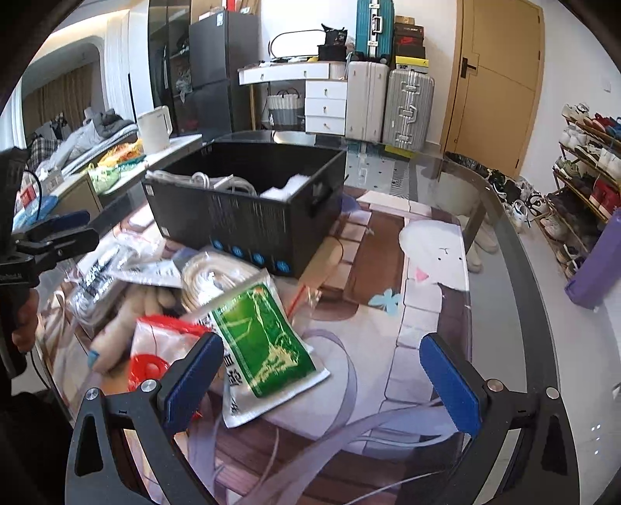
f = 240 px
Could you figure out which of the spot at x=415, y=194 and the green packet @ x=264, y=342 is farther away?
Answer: It's the spot at x=415, y=194.
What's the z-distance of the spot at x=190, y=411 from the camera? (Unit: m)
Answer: It's roughly 0.065 meters from the lens.
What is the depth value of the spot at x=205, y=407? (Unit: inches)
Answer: Looks like 4.6 inches.
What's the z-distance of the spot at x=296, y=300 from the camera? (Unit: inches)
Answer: I'd say 7.1 inches.
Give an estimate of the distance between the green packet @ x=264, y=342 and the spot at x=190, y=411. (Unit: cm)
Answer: About 7.1 centimeters apart.
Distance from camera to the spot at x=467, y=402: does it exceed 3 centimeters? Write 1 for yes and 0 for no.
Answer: 1
